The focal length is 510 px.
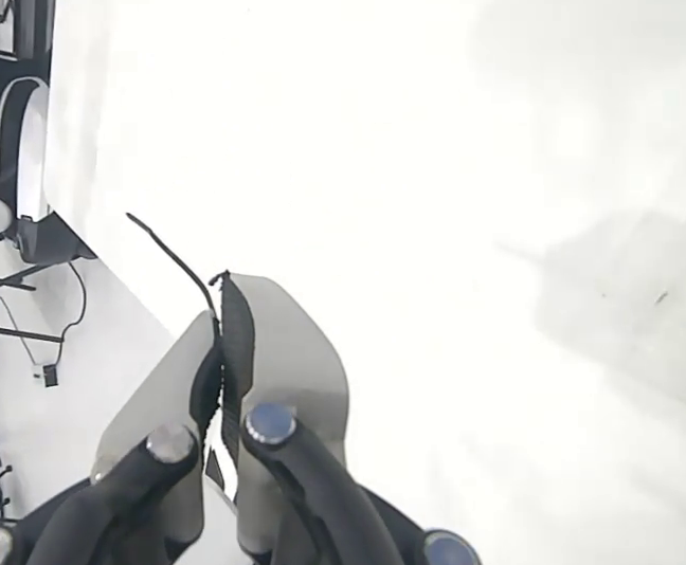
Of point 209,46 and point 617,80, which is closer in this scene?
point 617,80

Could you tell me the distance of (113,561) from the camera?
6.2cm

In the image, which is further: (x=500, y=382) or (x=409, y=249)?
(x=409, y=249)

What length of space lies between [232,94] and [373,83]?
124 millimetres

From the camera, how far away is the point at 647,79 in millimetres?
213

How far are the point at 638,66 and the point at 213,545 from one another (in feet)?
1.710

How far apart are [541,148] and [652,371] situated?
0.328 feet

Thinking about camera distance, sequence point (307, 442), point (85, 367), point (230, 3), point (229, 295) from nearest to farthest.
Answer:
point (307, 442), point (229, 295), point (230, 3), point (85, 367)

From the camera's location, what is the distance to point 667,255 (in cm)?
21.1

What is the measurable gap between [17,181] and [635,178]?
2114mm

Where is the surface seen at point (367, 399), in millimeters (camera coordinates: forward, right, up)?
(294, 14, -71)

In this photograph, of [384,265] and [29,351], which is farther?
[29,351]

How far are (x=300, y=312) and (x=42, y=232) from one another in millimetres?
1974

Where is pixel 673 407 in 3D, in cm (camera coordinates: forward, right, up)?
(21.1, 12.1, -4.9)

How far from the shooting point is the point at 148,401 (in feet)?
0.292

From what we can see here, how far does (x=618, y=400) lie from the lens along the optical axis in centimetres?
22.1

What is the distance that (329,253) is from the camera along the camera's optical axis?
306 mm

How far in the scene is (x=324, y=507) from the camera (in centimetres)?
7.0

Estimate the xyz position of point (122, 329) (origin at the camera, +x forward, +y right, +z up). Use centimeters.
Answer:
(196.7, -96.8, -21.0)

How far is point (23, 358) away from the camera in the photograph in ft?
9.634

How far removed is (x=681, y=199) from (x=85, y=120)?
53.8 cm

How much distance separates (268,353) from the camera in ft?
0.323

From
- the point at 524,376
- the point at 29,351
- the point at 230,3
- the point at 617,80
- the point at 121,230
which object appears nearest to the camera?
the point at 617,80
